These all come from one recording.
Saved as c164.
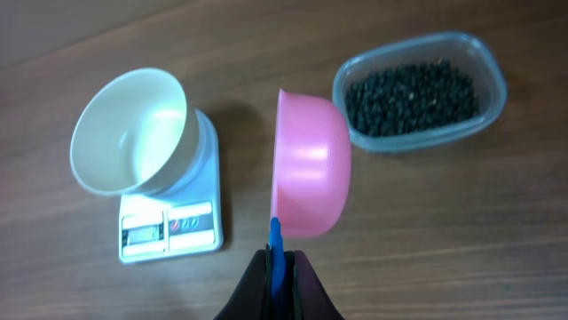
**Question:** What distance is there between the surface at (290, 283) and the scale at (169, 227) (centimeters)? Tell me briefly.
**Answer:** ~33.9 centimetres

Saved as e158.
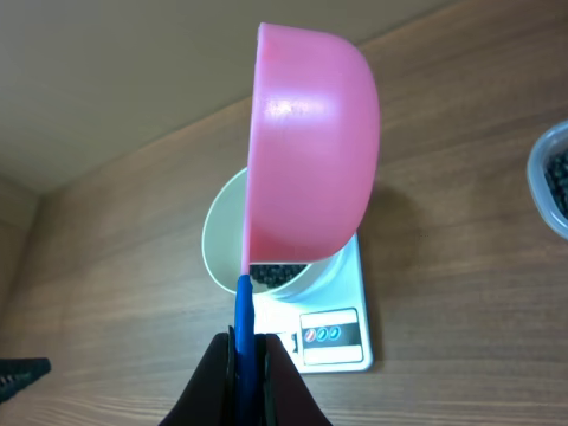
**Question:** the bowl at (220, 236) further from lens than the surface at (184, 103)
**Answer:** No.

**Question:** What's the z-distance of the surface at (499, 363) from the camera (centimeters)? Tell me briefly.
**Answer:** Estimated at 35.8 centimetres.

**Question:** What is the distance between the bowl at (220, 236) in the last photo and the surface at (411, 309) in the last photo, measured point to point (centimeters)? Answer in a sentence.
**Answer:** That's roughly 23.1 centimetres.

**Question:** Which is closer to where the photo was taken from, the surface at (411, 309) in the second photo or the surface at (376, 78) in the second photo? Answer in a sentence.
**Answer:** That would be the surface at (411, 309) in the second photo.

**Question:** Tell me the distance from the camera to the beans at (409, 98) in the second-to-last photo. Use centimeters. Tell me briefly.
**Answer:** Roughly 31.5 centimetres.

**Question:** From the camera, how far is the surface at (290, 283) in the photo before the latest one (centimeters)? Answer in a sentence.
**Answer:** That's 7.9 centimetres.

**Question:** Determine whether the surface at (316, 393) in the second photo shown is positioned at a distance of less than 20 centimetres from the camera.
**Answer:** No.

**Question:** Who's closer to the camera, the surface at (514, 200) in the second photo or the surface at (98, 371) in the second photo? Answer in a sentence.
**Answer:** It looks like the surface at (514, 200) in the second photo is nearer.

